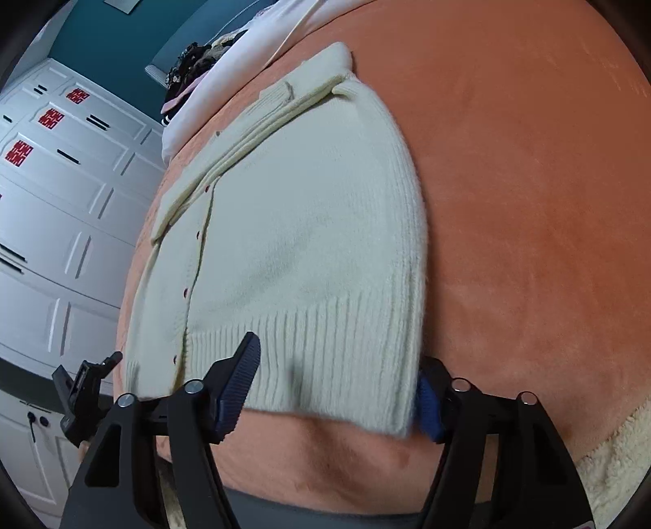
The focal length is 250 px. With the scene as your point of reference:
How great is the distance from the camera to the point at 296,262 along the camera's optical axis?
6.13 inches

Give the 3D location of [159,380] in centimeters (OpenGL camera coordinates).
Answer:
(-19.0, -12.0, -22.1)

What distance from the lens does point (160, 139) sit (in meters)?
1.532

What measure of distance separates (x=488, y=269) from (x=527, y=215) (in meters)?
0.035

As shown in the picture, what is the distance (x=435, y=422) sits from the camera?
6.4 centimetres

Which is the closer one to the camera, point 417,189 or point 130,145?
point 417,189

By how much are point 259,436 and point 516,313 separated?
15.3 centimetres

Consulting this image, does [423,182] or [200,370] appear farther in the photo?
[200,370]

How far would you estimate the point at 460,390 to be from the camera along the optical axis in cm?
6.7

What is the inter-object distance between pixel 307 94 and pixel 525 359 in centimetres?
29.8

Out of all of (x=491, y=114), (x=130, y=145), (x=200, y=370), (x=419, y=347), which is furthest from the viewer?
(x=130, y=145)

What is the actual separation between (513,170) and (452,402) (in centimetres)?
11.3

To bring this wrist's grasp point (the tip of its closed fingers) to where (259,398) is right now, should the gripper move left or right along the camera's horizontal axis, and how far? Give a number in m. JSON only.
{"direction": "left", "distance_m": 0.041}

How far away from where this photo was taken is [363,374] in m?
0.101

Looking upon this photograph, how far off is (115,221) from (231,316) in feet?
4.977

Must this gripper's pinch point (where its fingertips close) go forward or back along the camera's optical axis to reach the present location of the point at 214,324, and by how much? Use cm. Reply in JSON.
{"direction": "forward", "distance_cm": 5.9}

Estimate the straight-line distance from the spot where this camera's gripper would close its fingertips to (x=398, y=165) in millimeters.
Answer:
107

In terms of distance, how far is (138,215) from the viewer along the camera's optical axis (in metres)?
1.229

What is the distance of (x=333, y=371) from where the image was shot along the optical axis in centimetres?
11.3

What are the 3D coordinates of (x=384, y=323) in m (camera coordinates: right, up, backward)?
(0.024, -0.020, -0.102)

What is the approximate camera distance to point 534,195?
86 millimetres

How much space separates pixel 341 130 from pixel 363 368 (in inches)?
6.96

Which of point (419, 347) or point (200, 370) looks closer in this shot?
point (419, 347)

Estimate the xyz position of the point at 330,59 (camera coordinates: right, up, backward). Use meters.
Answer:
(0.005, 0.303, -0.259)

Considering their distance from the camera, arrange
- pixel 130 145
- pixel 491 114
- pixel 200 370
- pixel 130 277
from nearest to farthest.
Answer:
pixel 491 114
pixel 200 370
pixel 130 277
pixel 130 145

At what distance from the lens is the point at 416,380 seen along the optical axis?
0.086m

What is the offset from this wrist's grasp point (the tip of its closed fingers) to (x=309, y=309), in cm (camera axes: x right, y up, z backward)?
(-1.0, 1.8, -0.5)
